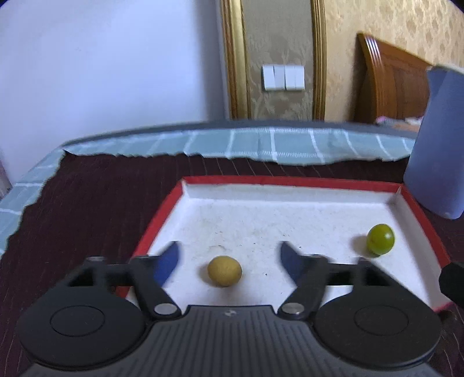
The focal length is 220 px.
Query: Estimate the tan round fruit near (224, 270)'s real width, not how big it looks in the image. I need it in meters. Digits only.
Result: 0.031
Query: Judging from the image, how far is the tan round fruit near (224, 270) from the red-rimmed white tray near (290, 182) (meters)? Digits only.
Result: 0.146
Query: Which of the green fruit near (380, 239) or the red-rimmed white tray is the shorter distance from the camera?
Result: green fruit
